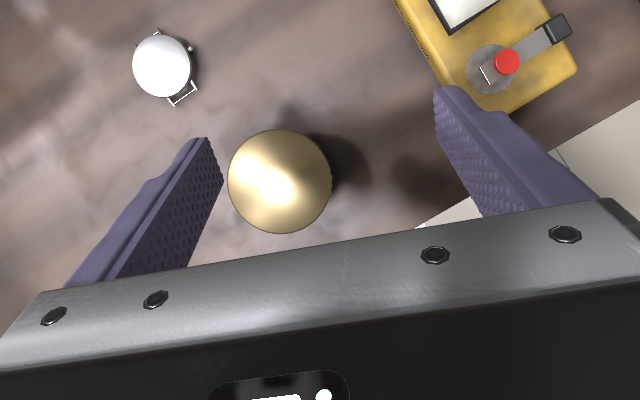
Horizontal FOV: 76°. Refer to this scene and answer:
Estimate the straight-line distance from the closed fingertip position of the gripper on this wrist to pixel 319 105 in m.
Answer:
0.108

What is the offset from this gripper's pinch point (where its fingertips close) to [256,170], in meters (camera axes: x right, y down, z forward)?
(-0.042, 0.009, 0.080)

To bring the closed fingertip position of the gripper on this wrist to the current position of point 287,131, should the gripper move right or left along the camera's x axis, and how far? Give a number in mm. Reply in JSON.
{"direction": "left", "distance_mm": 22}

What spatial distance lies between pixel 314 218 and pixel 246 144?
6.5cm

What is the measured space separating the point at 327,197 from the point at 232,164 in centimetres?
6.5

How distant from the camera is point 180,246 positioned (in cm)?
13.9

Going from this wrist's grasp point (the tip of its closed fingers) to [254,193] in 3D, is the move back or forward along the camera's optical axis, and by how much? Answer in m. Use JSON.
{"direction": "forward", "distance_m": 0.083}

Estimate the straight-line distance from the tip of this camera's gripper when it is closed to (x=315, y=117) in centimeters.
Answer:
10.7

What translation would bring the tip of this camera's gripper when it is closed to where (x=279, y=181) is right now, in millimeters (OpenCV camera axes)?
(-27, 16, 80)

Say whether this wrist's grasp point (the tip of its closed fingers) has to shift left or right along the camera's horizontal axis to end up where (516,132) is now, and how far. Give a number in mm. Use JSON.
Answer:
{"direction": "right", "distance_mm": 57}

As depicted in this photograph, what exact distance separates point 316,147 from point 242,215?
0.218 ft

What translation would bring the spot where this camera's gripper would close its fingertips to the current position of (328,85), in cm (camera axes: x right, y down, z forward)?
(0.5, -5.1, 9.8)

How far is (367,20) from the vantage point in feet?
0.894

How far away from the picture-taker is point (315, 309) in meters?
0.064

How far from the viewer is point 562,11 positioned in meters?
0.261

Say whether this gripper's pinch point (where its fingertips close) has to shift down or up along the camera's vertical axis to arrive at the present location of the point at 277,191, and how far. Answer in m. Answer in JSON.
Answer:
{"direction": "down", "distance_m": 0.022}

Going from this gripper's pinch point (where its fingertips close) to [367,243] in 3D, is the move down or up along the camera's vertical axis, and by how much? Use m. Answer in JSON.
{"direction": "down", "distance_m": 0.036}

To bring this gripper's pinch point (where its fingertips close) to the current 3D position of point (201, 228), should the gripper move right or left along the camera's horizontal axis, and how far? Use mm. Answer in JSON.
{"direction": "left", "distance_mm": 47}

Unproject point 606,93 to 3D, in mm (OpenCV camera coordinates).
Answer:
(187, -70, 267)

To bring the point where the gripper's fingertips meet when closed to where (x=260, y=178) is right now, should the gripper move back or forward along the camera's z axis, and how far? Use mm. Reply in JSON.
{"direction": "forward", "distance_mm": 81}
